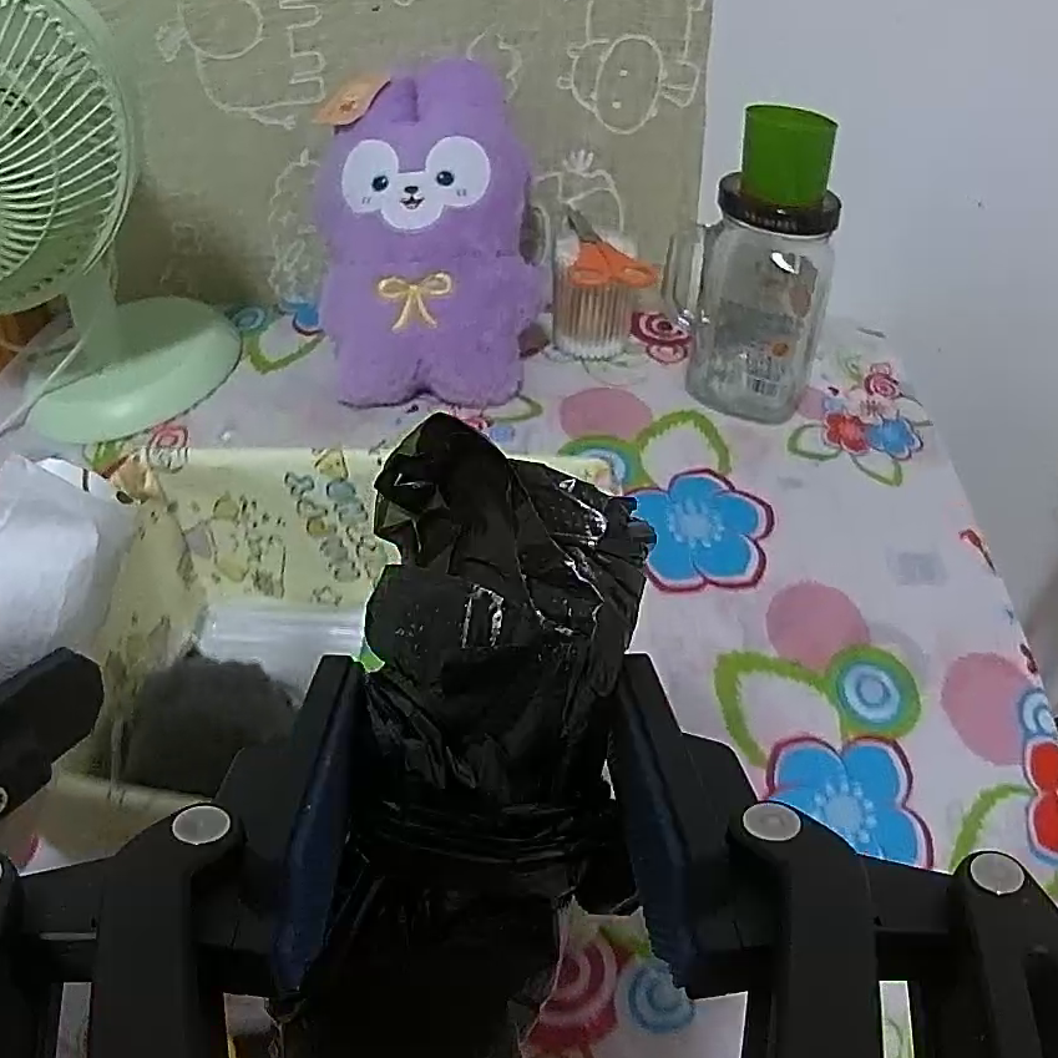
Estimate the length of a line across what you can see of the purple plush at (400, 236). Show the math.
True span ≈ 12.1 cm
Edge pixels: (324, 240), (518, 230)
Span in pixels = √((518 - 324)² + (240 - 230)²) = 194 px
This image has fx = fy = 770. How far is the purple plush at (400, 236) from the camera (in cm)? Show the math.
Depth = focal length · true span / span in pixels = 770 · 12.1 / 194 = 48.0 cm
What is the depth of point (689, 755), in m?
0.09
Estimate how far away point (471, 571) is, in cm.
11.2
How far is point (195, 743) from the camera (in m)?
0.24
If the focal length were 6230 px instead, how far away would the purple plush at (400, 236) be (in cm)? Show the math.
Depth = focal length · true span / span in pixels = 6230 · 12.1 / 194 = 388.6 cm
